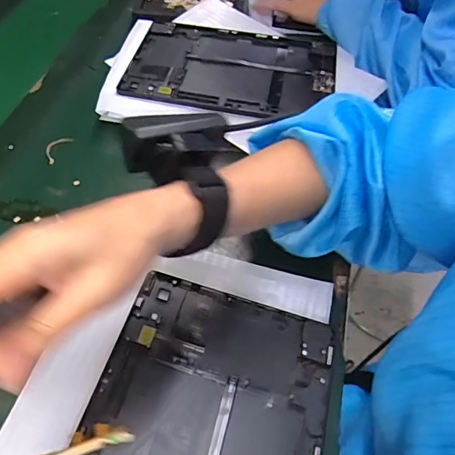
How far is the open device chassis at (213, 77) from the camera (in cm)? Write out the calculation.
Edge pixels: (127, 65), (335, 88)
Physical size ~ 24.9 cm
Apparent size = sqrt((335 - 127)**2 + (88 - 65)**2) = 209 px
Focal length ~ 460 px
Distance = focal length * physical size / apparent size = 460 * 24.9 / 209 = 54.8 cm
